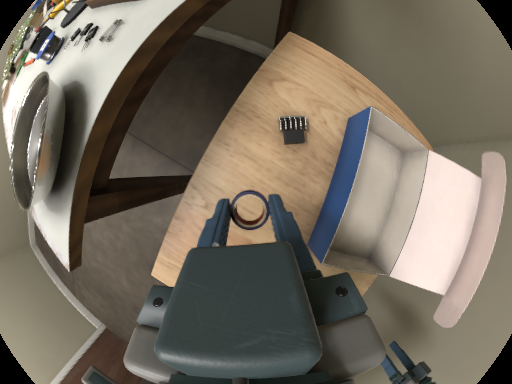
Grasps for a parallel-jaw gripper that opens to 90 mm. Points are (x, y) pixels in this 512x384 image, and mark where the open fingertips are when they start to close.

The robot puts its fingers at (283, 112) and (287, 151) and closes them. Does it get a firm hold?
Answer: Yes

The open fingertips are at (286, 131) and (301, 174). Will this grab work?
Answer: No

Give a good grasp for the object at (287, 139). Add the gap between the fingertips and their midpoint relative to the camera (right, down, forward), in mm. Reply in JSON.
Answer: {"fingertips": [[271, 131], [311, 130]], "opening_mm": 63, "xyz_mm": [55, -92, 253]}

